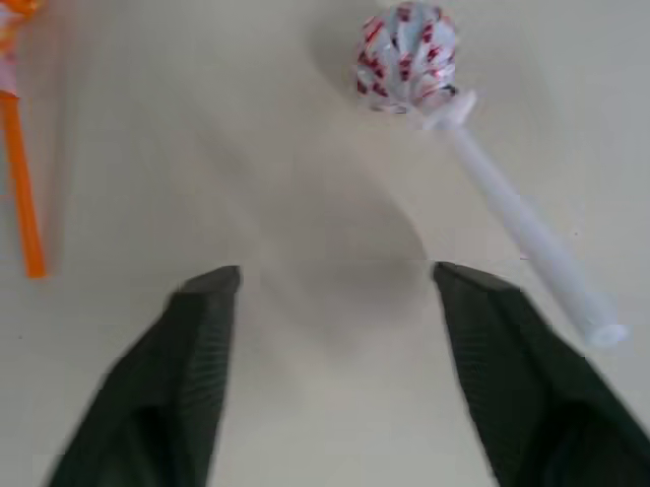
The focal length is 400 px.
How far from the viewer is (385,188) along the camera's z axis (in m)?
0.11

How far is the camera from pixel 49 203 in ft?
0.35

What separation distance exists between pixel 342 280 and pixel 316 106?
4.8 cm

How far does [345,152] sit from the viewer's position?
0.11 meters

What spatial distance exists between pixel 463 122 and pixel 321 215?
0.04 metres

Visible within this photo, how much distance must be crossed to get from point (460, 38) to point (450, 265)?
0.06 meters

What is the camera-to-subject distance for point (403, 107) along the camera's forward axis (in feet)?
0.34

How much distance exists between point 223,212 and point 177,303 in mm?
40

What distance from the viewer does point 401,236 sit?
0.11 meters

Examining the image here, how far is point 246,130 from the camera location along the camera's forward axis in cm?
11.0

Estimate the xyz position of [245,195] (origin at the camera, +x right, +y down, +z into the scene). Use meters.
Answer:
(-0.019, -0.012, 0.109)

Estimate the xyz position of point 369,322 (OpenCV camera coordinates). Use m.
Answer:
(0.014, 0.022, 0.107)

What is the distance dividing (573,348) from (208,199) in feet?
0.29

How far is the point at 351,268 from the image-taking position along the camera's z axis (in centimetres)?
10.8

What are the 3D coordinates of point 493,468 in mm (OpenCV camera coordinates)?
(32, 42, 72)

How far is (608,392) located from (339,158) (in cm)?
7.7

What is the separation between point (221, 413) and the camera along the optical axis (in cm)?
7.9

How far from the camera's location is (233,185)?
0.358 ft
